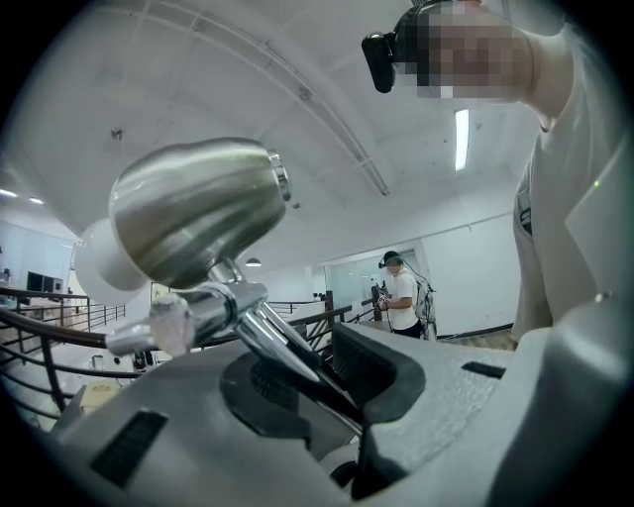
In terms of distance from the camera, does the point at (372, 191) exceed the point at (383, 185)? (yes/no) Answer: yes
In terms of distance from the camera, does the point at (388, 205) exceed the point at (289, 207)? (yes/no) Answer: no
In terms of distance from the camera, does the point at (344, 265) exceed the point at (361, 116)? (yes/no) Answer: yes
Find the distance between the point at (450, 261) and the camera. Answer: 2.97 m
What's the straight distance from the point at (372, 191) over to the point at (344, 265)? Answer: 3.22 m
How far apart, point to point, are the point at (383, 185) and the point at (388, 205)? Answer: 0.60 m
